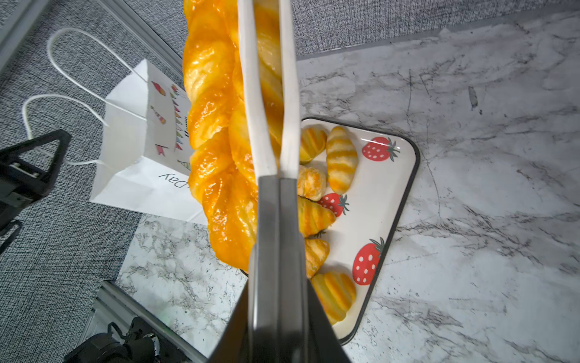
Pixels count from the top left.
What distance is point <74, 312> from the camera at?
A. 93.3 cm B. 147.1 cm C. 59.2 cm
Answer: C
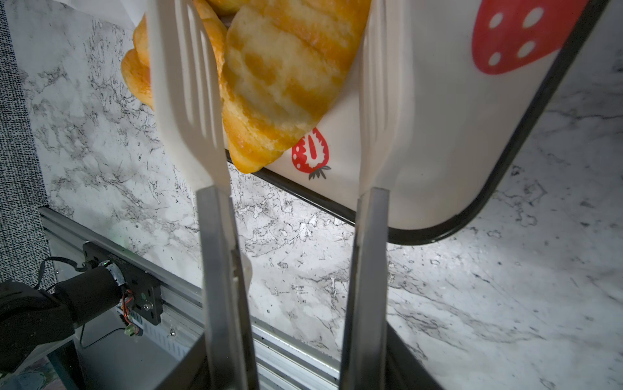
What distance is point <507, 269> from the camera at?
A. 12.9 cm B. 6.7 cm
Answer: A
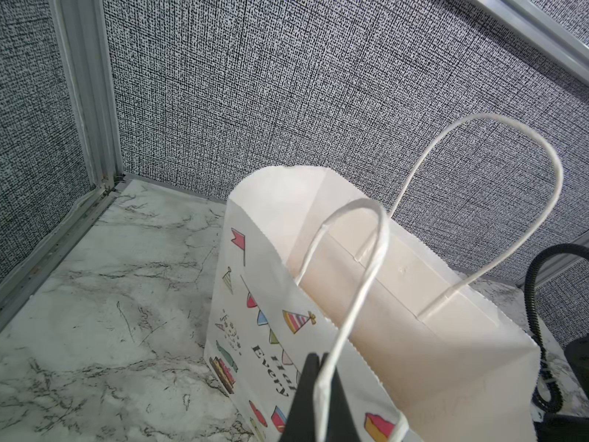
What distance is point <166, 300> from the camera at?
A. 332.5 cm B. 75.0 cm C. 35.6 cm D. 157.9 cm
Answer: C
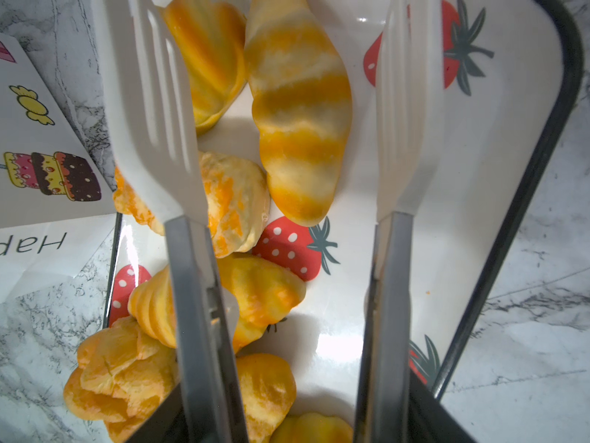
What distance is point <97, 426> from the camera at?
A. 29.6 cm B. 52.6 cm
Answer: A
